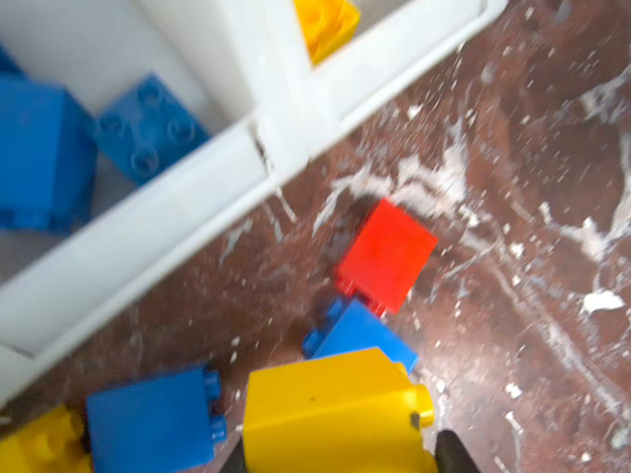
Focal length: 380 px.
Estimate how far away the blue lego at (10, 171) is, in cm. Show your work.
Actual span: about 4.5 cm
Edge pixels: (1, 228), (25, 79)
Apparent span = sqrt((25 - 1)^2 + (228 - 79)^2) = 151 px
Distance = focal length * actual span / apparent span = 380 * 4.5 / 151 = 11.3 cm
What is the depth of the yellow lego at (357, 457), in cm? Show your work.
Actual span: about 3.8 cm
Edge pixels: (248, 471), (422, 449)
Apparent span = sqrt((422 - 248)^2 + (471 - 449)^2) = 175 px
Distance = focal length * actual span / apparent span = 380 * 3.8 / 175 = 8.3 cm
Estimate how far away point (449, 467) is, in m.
0.079
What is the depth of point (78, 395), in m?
0.143
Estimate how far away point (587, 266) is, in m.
0.213
